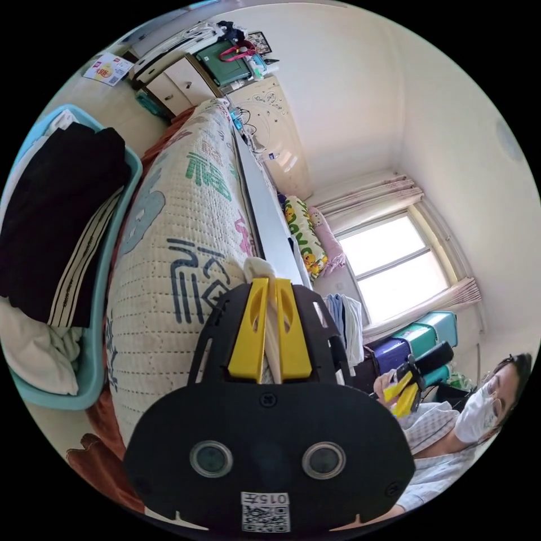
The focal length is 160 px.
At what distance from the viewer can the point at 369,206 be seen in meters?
2.018

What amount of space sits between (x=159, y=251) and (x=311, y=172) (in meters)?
2.677

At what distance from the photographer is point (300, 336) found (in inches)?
3.02

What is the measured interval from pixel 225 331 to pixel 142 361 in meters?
0.066

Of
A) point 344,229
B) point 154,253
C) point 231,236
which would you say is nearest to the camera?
point 154,253

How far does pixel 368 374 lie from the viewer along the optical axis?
104.9 centimetres

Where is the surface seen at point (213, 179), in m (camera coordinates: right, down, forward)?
(-0.093, -0.153, 0.214)

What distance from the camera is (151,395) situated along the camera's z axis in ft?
0.212

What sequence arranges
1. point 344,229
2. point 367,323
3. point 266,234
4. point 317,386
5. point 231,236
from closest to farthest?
point 317,386
point 231,236
point 266,234
point 367,323
point 344,229

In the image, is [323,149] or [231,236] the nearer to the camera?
[231,236]

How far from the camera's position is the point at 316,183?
2.346m

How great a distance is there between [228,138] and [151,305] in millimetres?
709

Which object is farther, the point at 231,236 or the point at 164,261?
the point at 231,236

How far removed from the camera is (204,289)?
0.124 meters

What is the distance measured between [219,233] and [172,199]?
66 millimetres

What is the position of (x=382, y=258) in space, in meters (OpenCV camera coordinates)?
(1.675, -0.260, 2.049)

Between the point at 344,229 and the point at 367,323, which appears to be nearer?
the point at 367,323

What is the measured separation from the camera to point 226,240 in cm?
17.6

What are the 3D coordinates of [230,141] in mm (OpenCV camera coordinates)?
(-171, -553, 495)

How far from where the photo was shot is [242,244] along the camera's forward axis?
0.217 meters

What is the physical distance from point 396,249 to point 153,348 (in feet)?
9.241

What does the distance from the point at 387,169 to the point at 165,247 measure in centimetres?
360.2

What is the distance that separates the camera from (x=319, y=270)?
1.834m
